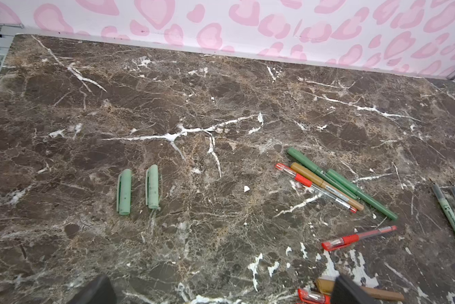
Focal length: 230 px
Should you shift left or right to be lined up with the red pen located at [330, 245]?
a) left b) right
b

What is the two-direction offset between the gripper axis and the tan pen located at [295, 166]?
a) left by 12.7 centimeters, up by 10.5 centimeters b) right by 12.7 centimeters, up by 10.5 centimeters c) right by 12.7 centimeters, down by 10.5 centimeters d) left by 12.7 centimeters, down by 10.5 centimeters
c

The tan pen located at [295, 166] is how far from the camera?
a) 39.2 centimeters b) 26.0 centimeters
a

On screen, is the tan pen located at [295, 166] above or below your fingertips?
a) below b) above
b

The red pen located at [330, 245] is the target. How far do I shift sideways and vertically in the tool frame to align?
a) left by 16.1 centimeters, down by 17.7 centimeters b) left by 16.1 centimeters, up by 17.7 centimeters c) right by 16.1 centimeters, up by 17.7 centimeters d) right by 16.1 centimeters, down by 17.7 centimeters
d

